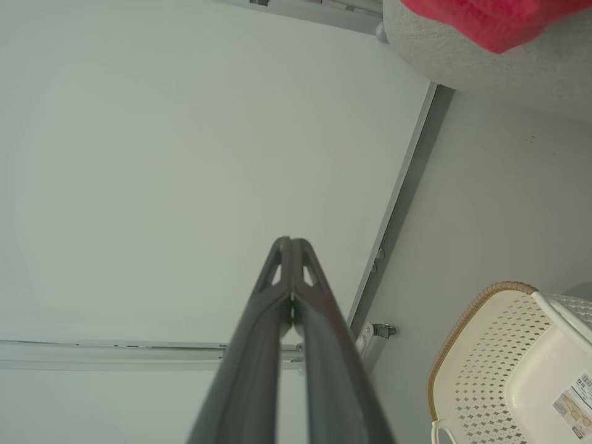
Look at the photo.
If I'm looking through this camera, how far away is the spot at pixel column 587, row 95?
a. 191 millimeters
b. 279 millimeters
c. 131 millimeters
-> a
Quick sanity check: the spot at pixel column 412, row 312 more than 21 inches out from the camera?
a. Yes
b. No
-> a
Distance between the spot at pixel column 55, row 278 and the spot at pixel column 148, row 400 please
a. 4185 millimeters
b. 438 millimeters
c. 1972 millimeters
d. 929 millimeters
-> b
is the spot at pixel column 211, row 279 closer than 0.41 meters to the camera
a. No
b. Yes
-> a
